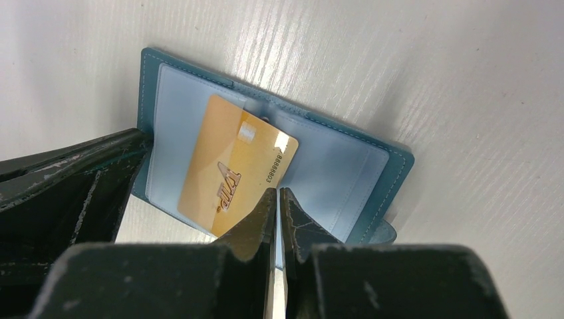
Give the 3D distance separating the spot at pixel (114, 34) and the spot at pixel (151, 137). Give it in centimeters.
6.3 centimeters
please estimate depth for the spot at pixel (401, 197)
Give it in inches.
6.1 inches
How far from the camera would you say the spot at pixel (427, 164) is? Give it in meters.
0.144 meters
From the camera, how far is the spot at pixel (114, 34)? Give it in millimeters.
167 millimeters
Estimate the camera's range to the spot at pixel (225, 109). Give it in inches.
6.0 inches
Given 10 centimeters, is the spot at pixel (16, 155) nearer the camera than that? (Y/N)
N
